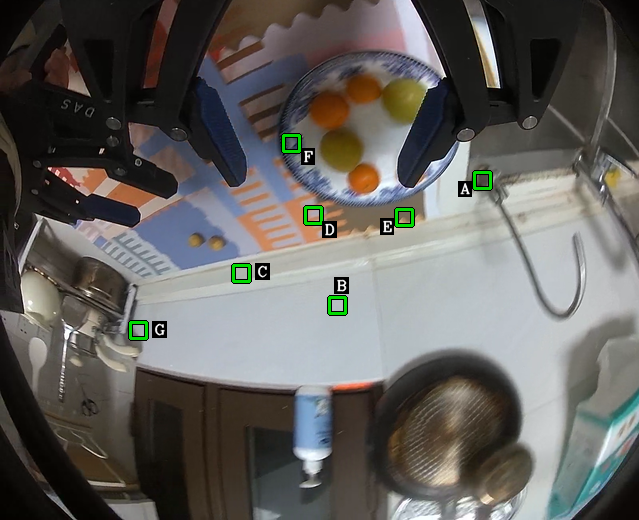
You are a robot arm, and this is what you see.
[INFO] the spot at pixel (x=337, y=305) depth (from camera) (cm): 39.9
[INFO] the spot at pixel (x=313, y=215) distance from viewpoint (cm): 38.2
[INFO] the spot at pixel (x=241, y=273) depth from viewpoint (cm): 48.6
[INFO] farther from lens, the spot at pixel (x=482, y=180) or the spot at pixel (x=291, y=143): spot at pixel (x=482, y=180)
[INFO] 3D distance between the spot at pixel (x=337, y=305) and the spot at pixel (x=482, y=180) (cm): 31.4
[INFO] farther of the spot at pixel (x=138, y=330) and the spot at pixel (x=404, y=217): spot at pixel (x=138, y=330)
